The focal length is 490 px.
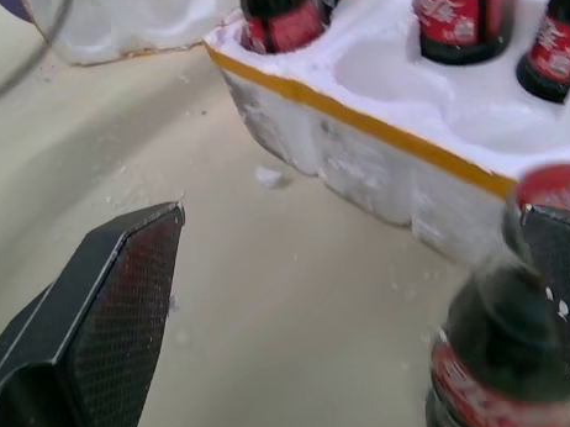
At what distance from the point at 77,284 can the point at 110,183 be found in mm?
364

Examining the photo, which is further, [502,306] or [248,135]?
[248,135]

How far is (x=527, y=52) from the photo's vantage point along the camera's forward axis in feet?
0.90

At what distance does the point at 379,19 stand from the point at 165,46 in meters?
0.28

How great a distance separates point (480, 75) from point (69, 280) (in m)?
0.28

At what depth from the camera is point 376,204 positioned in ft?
1.01

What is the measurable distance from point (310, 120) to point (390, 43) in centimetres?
7.3

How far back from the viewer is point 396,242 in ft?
1.05

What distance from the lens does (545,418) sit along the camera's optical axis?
0.16m

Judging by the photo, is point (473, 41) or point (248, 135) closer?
point (473, 41)

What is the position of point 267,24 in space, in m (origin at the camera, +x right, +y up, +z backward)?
(-0.011, 0.121, -0.303)

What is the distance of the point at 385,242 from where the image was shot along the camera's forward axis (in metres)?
0.32

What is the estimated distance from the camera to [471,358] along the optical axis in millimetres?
163

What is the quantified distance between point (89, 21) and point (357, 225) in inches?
13.82

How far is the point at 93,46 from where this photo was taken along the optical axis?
1.633 feet

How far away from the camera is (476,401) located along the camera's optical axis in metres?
0.17

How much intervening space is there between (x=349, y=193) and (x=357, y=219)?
2.1cm

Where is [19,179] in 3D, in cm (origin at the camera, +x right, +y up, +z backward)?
(-24.1, 3.1, -43.6)

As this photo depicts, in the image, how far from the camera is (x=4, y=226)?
40.1 cm

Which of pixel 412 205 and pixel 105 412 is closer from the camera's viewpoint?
pixel 105 412

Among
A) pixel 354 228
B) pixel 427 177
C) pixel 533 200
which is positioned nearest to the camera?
pixel 533 200

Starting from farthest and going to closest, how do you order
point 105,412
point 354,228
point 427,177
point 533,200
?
point 354,228, point 427,177, point 533,200, point 105,412

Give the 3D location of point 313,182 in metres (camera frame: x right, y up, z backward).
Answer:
(0.022, 0.024, -0.363)
